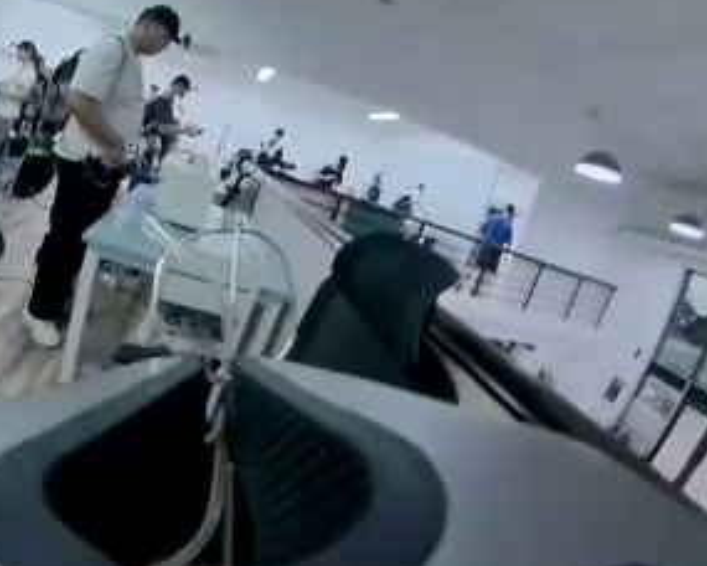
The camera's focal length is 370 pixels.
the surface at (293, 18) depth (from camera): 3.37 m
the surface at (517, 70) minus the surface at (254, 28) depth: 1.14 m
further back: the surface at (303, 286) or the surface at (445, 58): the surface at (445, 58)
the surface at (306, 117) camera range: 4.42 m
depth at the surface at (542, 314): 6.67 m
the surface at (517, 70) / the surface at (303, 286) distance: 4.62 m
